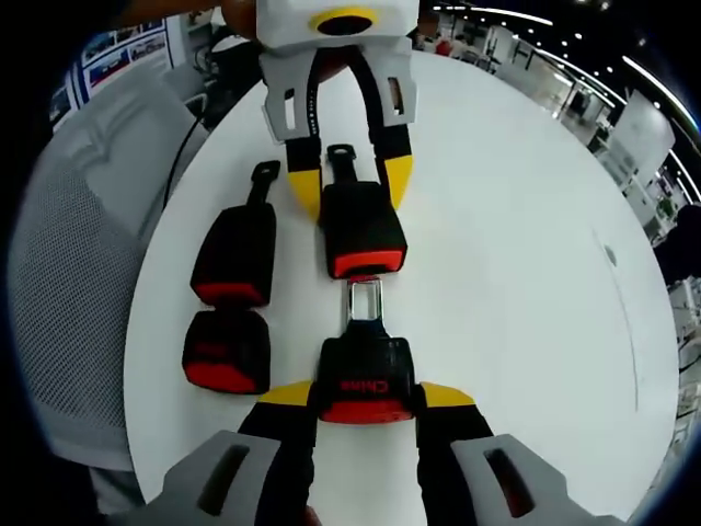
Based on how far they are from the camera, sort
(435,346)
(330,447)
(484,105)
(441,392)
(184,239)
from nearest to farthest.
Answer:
(441,392), (330,447), (435,346), (184,239), (484,105)

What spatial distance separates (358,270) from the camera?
15.3 cm

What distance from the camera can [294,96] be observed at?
0.111 m

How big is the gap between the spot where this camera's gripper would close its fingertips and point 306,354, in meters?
0.040

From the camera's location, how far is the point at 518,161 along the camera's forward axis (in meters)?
0.277

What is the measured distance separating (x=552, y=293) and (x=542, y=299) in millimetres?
21

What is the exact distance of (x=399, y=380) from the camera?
10.6 cm

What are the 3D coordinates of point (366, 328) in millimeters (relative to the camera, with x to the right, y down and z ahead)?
(5, 33, 133)

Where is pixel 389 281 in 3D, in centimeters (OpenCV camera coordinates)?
(2.3, 0.6, 16.5)

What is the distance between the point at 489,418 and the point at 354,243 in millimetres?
153

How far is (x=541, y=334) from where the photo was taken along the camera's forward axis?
0.486 feet

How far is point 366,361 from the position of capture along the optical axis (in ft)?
0.369

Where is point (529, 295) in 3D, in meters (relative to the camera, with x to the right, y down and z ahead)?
(0.153, 0.021, 0.165)

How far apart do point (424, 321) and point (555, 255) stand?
18.8 cm

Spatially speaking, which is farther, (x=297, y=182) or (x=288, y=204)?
(x=288, y=204)

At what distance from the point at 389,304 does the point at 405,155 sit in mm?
107

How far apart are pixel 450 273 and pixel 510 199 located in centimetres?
14.9

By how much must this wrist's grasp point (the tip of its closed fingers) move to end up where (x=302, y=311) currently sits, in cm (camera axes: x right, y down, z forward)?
(-4.0, -3.5, 2.5)

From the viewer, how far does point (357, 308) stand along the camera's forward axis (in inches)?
5.93

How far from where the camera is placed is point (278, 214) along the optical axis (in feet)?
0.622

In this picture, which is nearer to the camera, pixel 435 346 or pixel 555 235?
pixel 435 346

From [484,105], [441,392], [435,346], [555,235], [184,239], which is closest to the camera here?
[441,392]

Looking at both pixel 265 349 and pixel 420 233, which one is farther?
pixel 420 233

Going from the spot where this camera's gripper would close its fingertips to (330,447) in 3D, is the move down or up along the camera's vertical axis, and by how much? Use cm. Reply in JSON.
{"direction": "down", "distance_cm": 4.4}

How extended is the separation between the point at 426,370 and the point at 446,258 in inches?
3.53

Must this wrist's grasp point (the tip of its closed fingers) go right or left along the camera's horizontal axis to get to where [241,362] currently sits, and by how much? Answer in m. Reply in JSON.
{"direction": "left", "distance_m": 0.064}

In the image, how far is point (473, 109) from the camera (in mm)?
374
